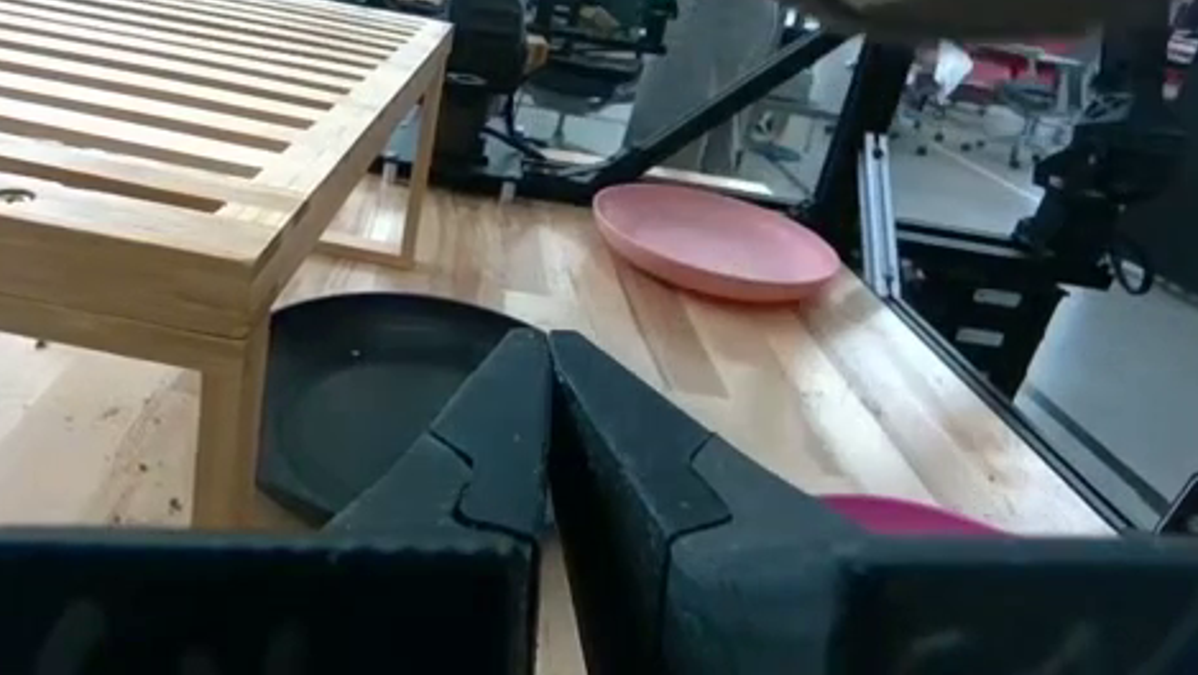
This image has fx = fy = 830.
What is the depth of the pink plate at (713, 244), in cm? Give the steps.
Physical size ~ 19.7 cm
Edge pixels: (596, 215), (834, 274)
Size in pixels = sqrt((834 - 596)**2 + (274 - 215)**2) = 245 px
Depth = focal length * physical size / size in pixels = 830 * 19.7 / 245 = 66.7 cm
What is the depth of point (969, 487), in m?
0.440
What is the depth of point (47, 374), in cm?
39.6
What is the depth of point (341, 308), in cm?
46.6
